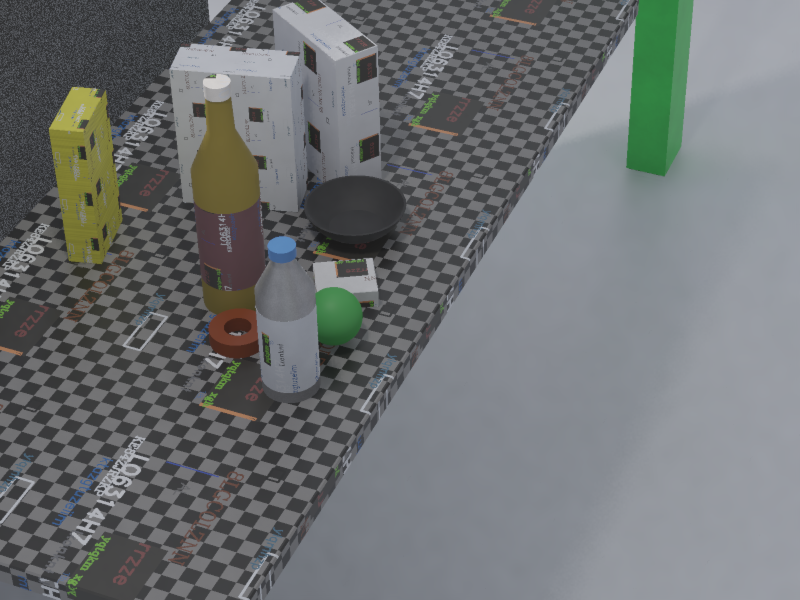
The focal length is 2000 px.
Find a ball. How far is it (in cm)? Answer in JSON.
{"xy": [337, 315], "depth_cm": 225.1}
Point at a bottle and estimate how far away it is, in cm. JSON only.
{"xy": [226, 206], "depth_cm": 223.7}
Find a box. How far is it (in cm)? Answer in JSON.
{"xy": [255, 111], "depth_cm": 241.1}
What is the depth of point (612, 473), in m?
3.10
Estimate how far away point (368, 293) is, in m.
2.33
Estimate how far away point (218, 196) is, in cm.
222.9
